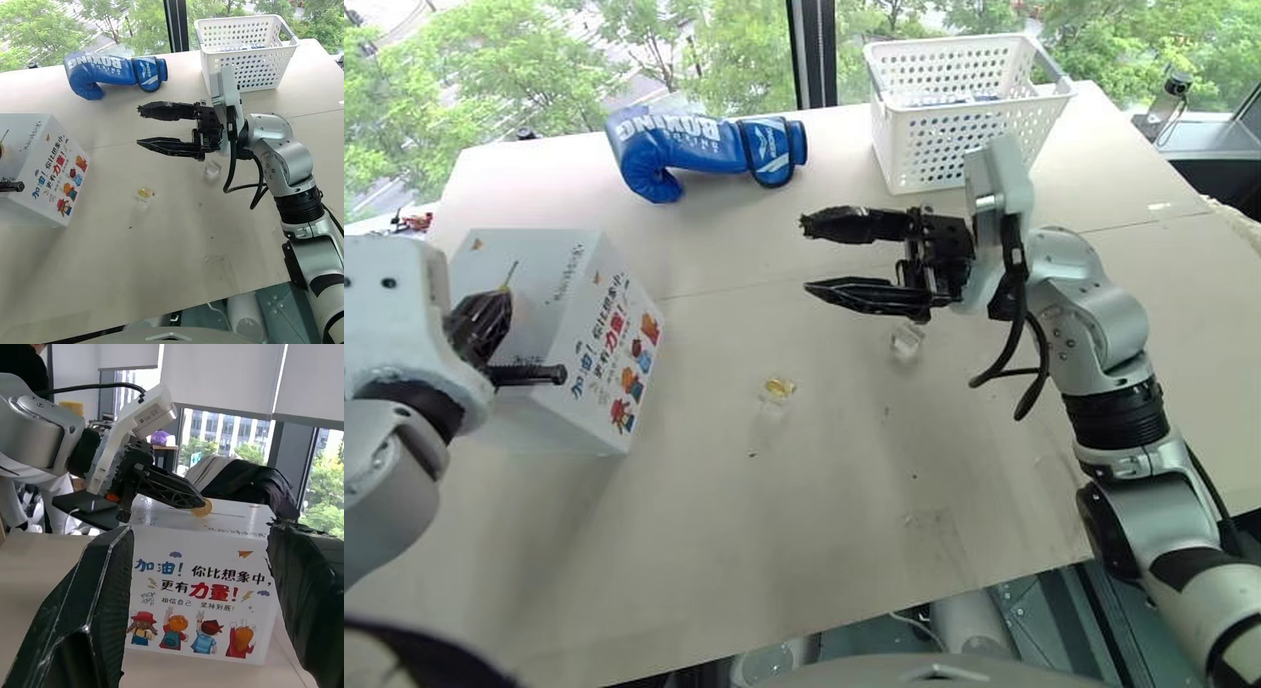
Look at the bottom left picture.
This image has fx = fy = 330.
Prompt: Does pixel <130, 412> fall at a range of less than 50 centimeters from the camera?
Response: yep

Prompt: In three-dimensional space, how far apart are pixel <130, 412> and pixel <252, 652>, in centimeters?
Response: 26.9 centimeters

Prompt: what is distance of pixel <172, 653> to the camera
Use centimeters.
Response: 35.9 centimeters

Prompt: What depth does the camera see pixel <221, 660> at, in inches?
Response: 14.0 inches

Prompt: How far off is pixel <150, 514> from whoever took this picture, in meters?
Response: 0.346 meters

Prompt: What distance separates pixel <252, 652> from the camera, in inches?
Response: 13.9 inches

